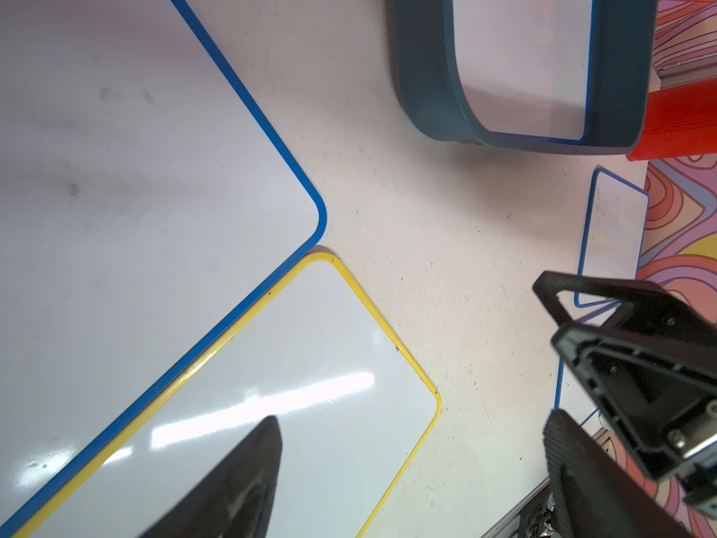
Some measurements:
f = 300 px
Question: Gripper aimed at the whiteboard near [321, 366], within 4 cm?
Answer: No.

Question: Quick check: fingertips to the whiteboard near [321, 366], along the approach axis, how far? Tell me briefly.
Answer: Around 10.3 cm to go.

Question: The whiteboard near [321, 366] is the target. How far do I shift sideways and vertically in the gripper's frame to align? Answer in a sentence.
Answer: It's 5.8 cm left and 7.4 cm down.

